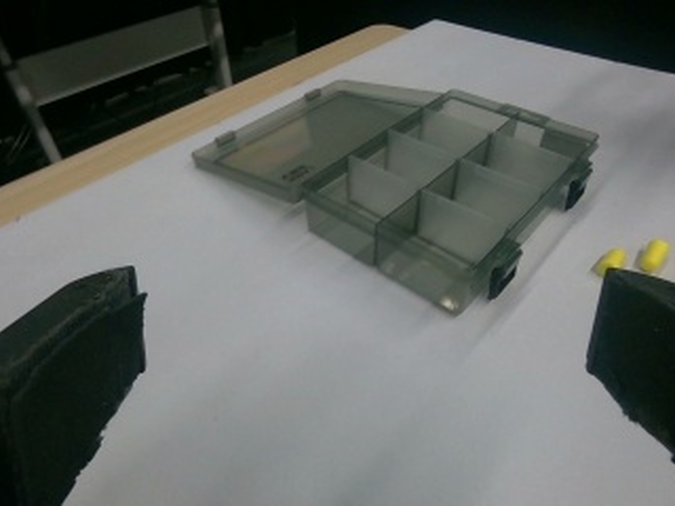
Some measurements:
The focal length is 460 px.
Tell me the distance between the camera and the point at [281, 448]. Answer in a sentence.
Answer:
The point at [281, 448] is at a depth of 0.226 meters.
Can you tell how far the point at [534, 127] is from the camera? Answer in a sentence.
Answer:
The point at [534, 127] sits 0.380 meters from the camera.
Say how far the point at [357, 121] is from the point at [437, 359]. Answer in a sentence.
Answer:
The distance of the point at [357, 121] from the point at [437, 359] is about 0.268 meters.
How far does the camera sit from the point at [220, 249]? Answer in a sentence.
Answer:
The camera's distance to the point at [220, 249] comes out to 0.327 meters.
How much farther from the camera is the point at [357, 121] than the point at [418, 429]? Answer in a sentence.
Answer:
The front-to-back separation from the point at [418, 429] back to the point at [357, 121] is 0.215 meters.
